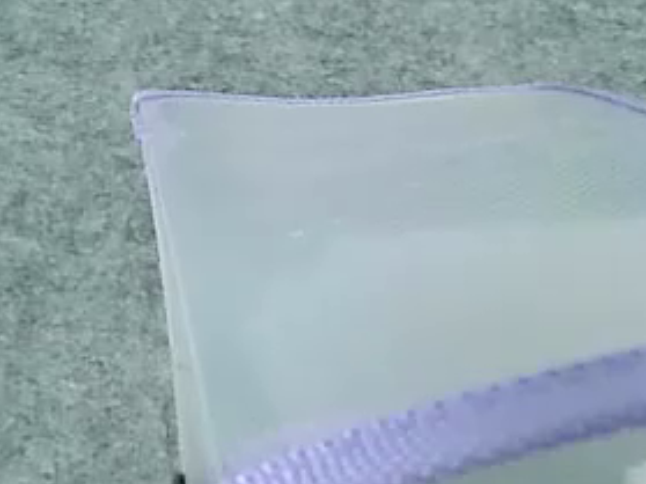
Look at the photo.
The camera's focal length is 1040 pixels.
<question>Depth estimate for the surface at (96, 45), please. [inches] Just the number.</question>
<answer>12.3</answer>
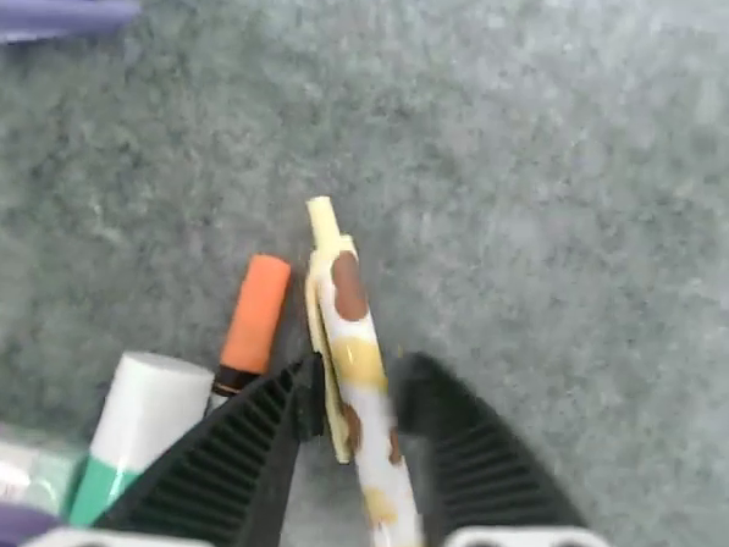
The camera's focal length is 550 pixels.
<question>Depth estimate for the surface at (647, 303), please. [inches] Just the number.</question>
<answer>5.3</answer>
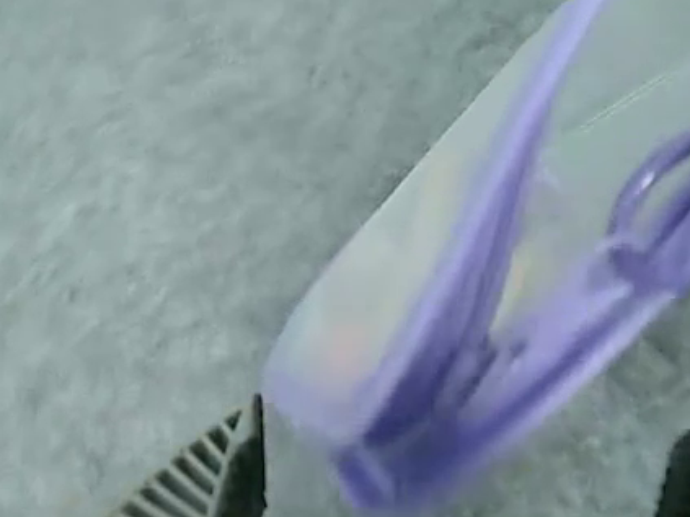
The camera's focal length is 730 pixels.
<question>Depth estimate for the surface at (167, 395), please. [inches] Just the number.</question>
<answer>12.2</answer>
